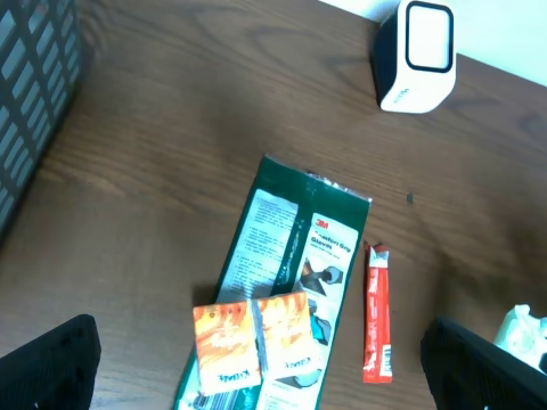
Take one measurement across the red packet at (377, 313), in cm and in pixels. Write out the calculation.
Actual size ≈ 14.9 cm
Edges: (377, 245), (377, 383)
Size in pixels = 383 - 245 = 138 px
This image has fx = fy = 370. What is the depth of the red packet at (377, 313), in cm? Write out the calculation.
Depth = focal length * actual size / size in pixels = 370 * 14.9 / 138 = 39.9 cm
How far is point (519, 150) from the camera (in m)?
0.553
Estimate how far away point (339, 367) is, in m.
0.390
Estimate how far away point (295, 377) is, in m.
0.364
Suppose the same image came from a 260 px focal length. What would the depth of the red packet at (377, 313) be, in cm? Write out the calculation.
Depth = focal length * actual size / size in pixels = 260 * 14.9 / 138 = 28.1 cm
